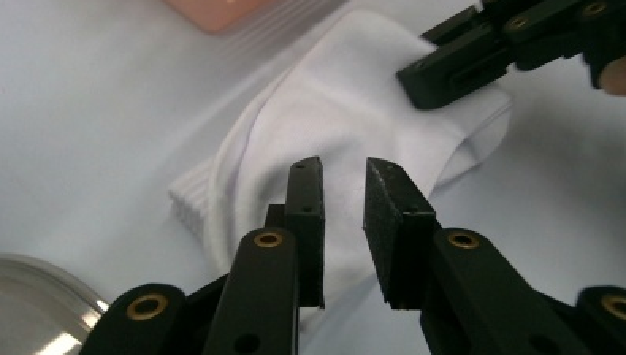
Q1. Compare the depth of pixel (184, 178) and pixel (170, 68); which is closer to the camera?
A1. pixel (184, 178)

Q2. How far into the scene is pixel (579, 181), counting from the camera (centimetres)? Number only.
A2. 20.2

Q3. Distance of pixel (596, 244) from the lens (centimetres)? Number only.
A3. 18.4

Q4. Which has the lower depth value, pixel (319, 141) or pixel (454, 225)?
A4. pixel (319, 141)

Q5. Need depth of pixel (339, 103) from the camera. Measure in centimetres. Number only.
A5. 14.4

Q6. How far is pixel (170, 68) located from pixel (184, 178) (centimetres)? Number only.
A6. 6.1

